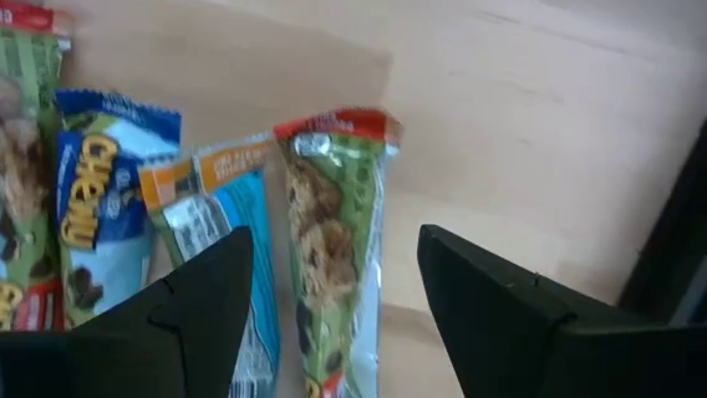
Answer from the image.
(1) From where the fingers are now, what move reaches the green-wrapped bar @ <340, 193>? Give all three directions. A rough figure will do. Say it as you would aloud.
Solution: left zero centimetres, up one centimetre, forward two centimetres
